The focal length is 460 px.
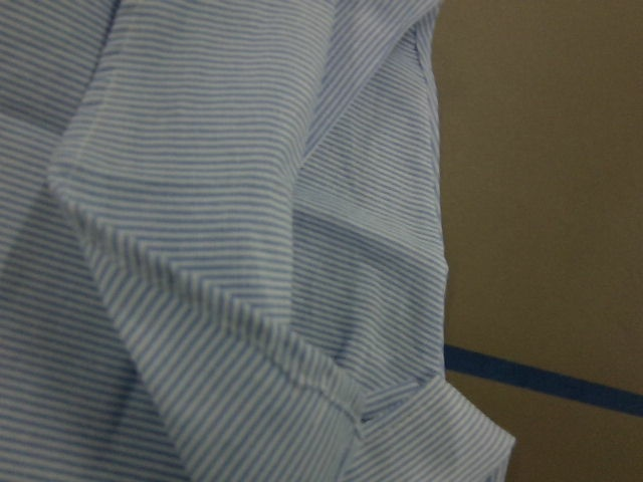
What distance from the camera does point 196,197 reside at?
0.140 metres

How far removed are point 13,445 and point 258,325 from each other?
0.082m

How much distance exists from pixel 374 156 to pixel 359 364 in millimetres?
85

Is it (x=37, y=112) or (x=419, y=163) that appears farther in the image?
(x=419, y=163)

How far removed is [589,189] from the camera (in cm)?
23.2

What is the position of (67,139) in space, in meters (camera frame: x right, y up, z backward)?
(-0.081, 0.032, -0.147)

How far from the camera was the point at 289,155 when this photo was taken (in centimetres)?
15.3

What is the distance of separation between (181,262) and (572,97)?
0.216 m

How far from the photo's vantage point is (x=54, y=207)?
0.152 meters

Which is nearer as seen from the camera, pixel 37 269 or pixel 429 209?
pixel 37 269

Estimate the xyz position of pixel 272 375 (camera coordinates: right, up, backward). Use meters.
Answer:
(-0.014, -0.039, -0.132)

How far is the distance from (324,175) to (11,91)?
4.37 inches

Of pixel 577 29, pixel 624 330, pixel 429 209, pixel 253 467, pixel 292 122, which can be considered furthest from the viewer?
pixel 577 29

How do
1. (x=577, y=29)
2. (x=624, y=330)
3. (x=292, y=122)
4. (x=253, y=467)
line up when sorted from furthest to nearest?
1. (x=577, y=29)
2. (x=624, y=330)
3. (x=292, y=122)
4. (x=253, y=467)

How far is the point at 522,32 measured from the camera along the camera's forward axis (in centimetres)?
23.8

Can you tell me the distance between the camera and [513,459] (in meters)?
0.189

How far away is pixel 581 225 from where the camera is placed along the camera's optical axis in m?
0.225

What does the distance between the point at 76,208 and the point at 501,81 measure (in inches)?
7.71

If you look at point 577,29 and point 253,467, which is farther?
point 577,29

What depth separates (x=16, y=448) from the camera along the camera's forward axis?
0.447 feet

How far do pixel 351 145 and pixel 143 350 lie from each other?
112 millimetres

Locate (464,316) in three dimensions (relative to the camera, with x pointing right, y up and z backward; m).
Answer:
(0.059, -0.032, -0.194)

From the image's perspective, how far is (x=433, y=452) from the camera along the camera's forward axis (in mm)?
166
